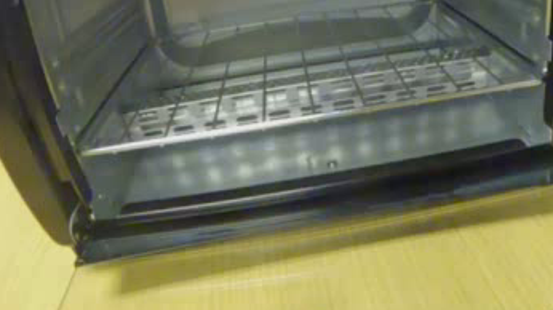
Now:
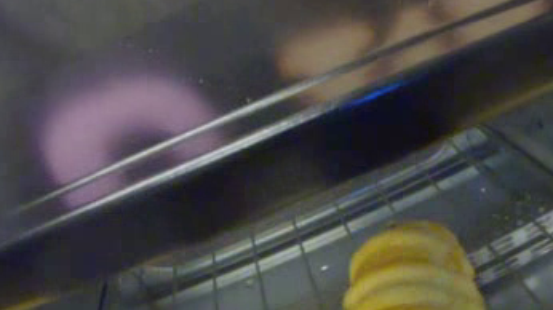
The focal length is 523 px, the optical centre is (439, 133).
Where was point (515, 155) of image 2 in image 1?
[461, 23]
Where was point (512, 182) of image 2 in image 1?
[451, 46]
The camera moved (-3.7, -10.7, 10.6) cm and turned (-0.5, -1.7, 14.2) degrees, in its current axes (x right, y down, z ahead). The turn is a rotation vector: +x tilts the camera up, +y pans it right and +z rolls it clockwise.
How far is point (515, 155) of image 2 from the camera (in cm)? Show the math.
Match in image 1: (461, 23)
Lens distortion: too large to triangulate
Estimated depth ≈ 28.4 cm
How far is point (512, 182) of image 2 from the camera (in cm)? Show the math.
Match in image 1: (451, 46)
Lens distortion: too large to triangulate
Estimated depth ≈ 27.2 cm
